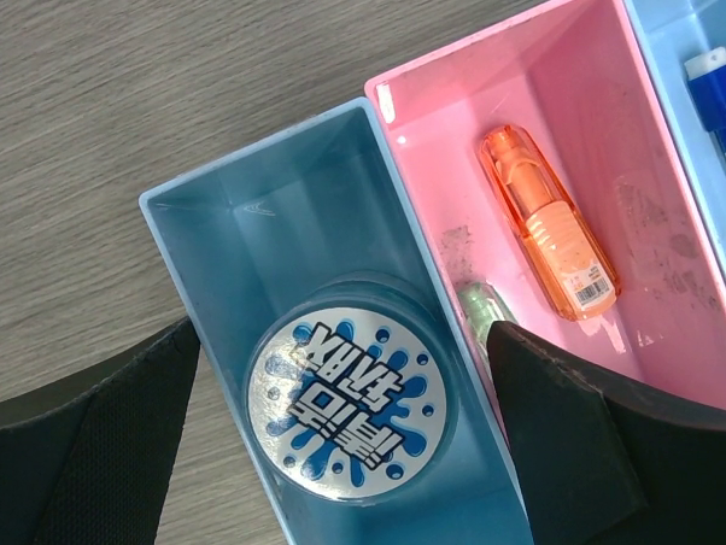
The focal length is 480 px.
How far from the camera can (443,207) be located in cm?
20.4

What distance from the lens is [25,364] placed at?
0.22 meters

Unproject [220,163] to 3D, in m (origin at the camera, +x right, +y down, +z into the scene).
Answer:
(-0.040, -0.031, 0.133)

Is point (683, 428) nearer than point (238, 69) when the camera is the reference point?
Yes

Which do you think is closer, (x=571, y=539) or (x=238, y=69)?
(x=571, y=539)

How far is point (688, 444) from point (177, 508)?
22.5cm

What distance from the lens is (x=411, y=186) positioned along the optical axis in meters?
0.20

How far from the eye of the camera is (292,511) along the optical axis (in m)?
0.14

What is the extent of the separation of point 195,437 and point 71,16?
0.646 ft

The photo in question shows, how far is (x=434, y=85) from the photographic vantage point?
6.34 inches

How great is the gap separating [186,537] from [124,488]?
15.5cm

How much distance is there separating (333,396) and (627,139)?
0.13 metres

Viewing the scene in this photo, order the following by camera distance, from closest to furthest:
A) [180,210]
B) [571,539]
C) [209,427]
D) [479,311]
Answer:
[571,539] < [180,210] < [479,311] < [209,427]

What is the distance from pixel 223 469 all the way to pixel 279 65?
0.18 meters

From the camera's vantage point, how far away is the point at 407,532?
0.20m

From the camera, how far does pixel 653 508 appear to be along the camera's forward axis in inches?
2.85

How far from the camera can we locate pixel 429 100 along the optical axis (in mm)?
180

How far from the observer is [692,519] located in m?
0.07

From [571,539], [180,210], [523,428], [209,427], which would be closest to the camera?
[571,539]

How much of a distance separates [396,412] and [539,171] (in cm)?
11.6

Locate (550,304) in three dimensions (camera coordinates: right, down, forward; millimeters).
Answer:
(81, 14, 203)

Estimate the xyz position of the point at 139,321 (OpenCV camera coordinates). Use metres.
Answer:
(-0.103, 0.022, 0.216)

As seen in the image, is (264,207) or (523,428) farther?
(264,207)
